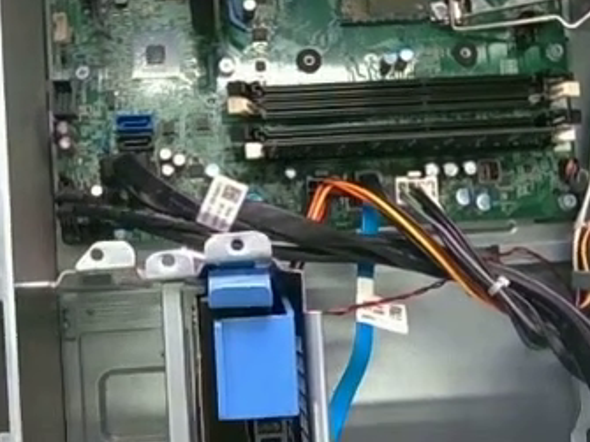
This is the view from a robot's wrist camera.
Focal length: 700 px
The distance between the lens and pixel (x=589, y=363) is 24.5 cm.
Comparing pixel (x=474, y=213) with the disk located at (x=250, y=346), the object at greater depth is pixel (x=474, y=213).
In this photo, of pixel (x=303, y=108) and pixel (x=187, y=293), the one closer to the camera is pixel (x=187, y=293).
